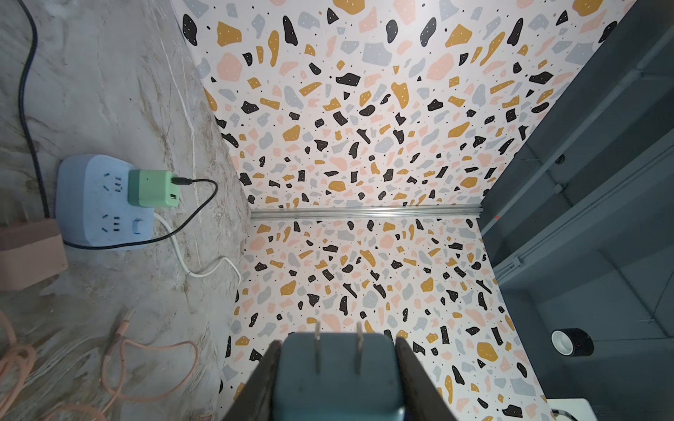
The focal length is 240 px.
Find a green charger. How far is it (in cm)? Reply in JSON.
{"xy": [153, 188], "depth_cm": 27.9}
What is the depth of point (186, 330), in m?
0.45
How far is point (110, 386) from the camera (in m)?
0.28
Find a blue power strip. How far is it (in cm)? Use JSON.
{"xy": [91, 204], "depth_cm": 23.7}
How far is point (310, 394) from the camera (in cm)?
7.1
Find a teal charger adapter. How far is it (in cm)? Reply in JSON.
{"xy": [339, 379], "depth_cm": 7.4}
